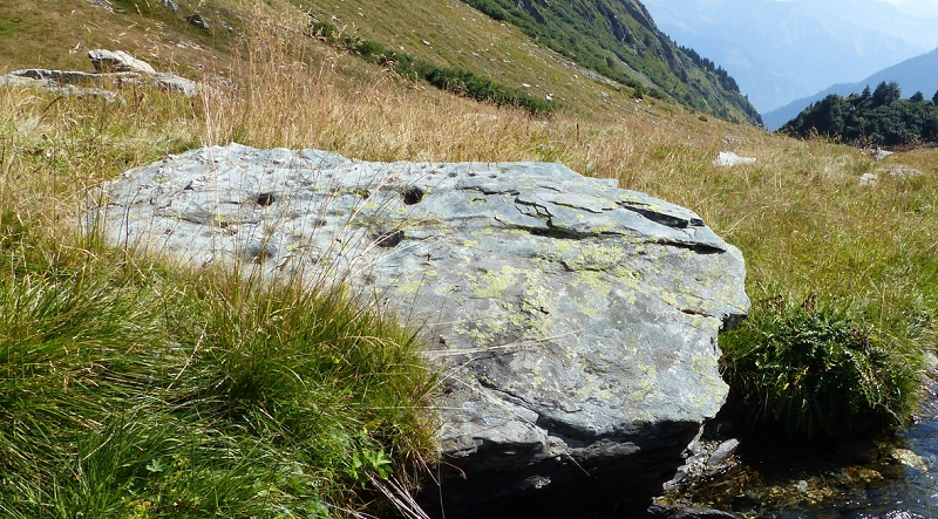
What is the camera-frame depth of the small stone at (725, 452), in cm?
408.6
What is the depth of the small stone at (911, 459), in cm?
401.6
